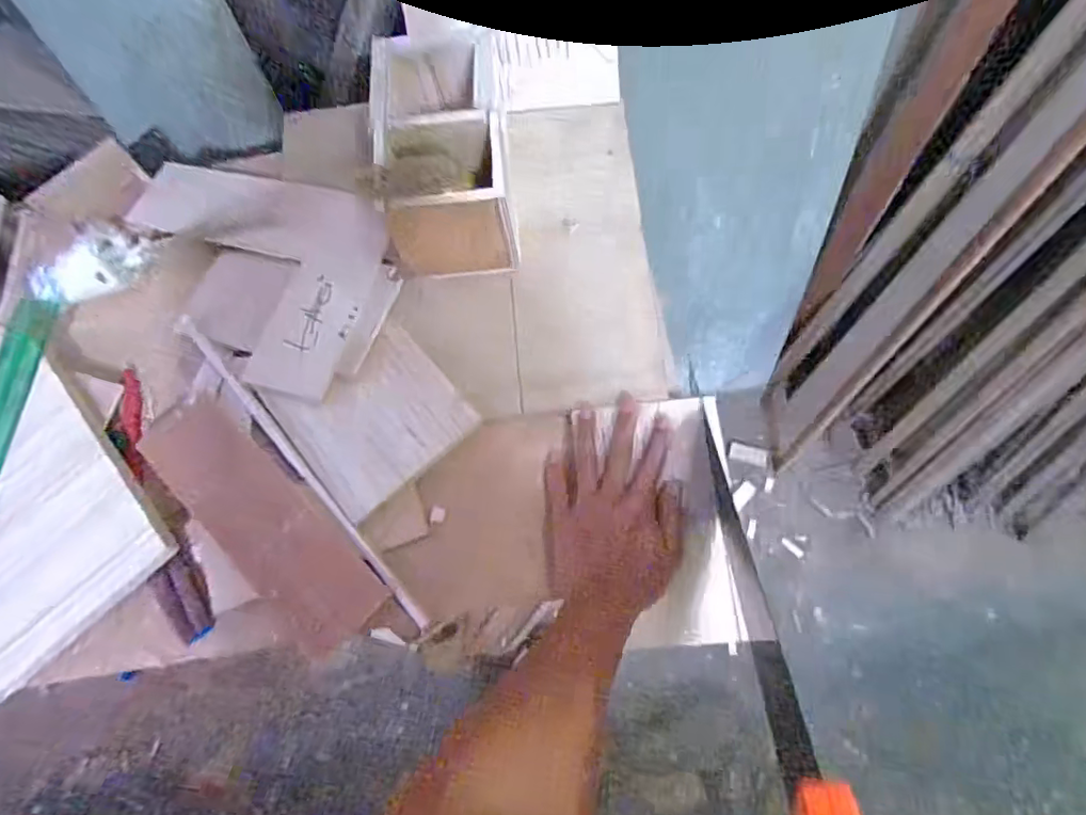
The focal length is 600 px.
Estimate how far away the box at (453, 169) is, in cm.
57.6
